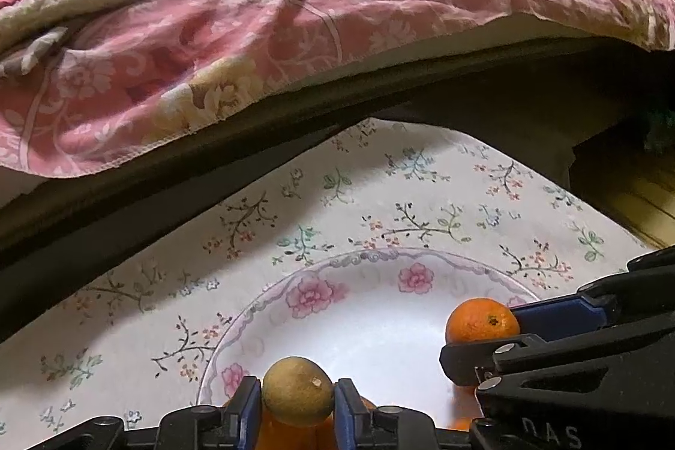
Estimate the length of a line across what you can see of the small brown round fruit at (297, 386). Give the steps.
Physical span ≈ 2.4 cm
Opposite edges: (297, 357), (297, 426)
Span in pixels = 426 − 357 = 69 px
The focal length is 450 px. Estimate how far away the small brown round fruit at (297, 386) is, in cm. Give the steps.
Distance from the camera = focal length × physical span / span in pixels = 450 × 2.4 / 69 = 15.7 cm
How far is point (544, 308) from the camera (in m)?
0.165
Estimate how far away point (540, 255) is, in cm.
27.7
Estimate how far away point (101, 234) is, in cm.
28.7
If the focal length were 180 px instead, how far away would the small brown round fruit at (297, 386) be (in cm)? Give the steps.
Distance from the camera = focal length × physical span / span in pixels = 180 × 2.4 / 69 = 6.3 cm
